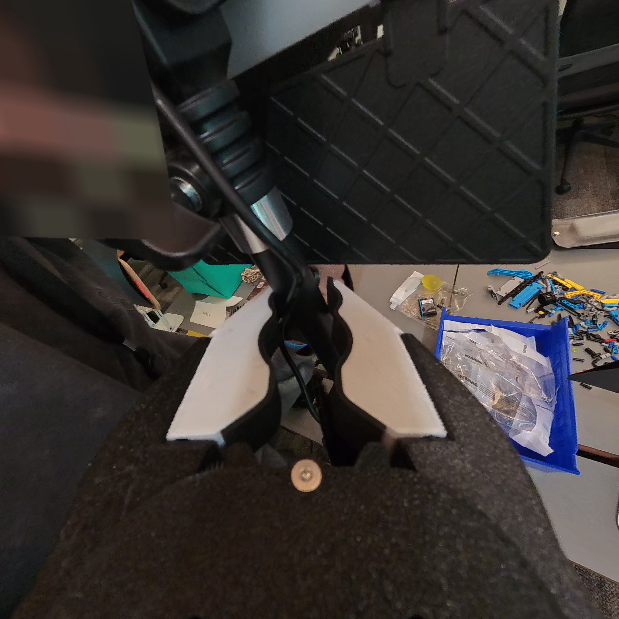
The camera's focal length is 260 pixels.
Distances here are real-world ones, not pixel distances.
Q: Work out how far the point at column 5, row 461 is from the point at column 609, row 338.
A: 89.0 centimetres
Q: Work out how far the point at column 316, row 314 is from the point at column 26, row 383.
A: 23.2 centimetres
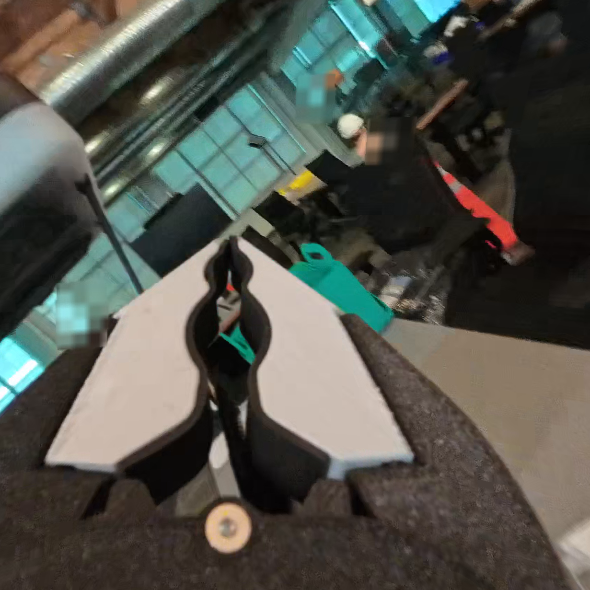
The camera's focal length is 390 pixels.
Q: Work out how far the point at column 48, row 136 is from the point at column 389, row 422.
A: 12.0 centimetres
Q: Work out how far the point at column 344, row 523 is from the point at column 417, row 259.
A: 180.4 centimetres
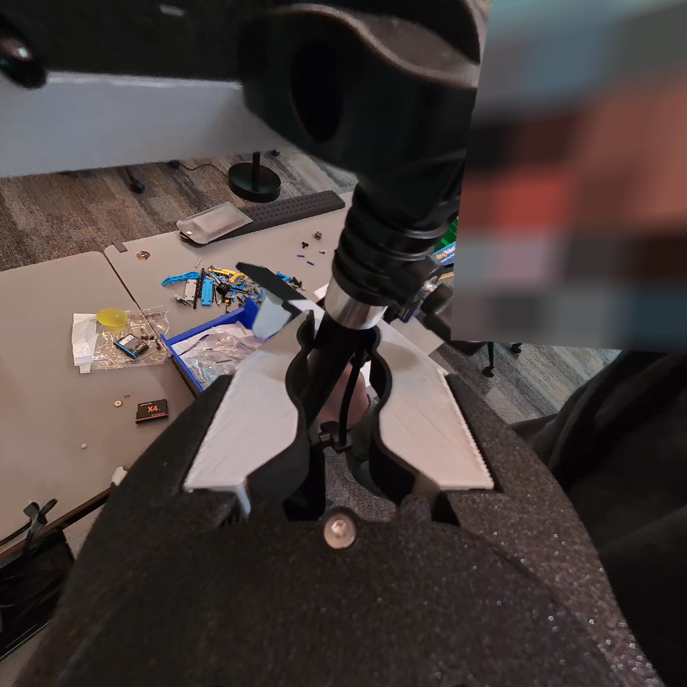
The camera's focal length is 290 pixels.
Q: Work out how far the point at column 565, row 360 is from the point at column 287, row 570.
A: 275.8 centimetres
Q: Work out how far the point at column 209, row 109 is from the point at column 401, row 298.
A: 6.4 centimetres
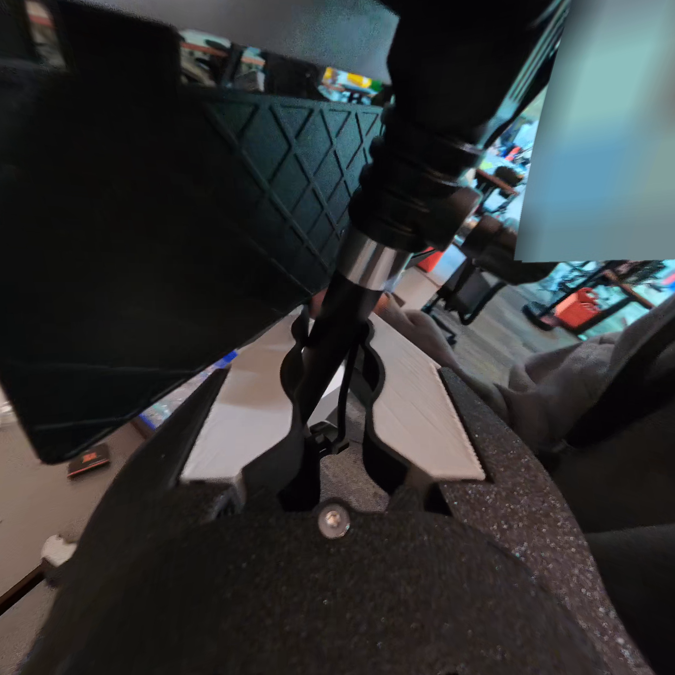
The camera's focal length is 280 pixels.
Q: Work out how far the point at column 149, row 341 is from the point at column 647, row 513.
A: 35.3 centimetres
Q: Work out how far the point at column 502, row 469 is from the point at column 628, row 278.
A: 373.4 centimetres
